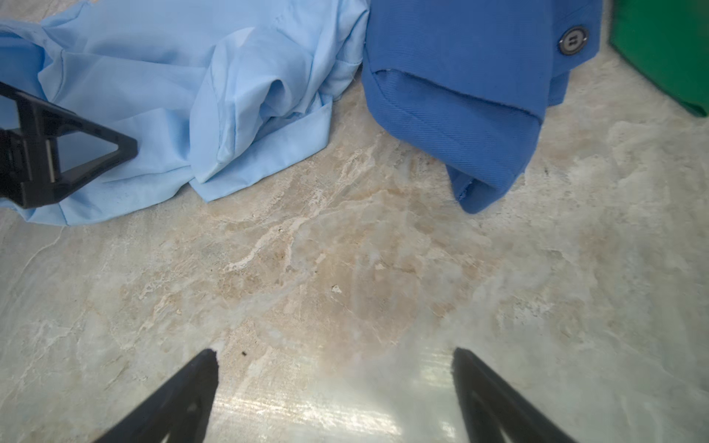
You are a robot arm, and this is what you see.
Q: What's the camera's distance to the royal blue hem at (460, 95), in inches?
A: The camera is 6.9 inches from the royal blue hem at (460, 95).
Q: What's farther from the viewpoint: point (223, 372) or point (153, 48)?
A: Probably point (153, 48).
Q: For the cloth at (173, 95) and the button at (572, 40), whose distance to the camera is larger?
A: The cloth is farther.
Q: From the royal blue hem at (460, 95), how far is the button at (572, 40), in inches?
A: I'd say 5.3 inches.
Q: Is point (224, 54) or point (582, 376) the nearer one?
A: Pretty sure it's point (582, 376).
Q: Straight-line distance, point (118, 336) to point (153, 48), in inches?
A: Estimated: 11.1 inches.
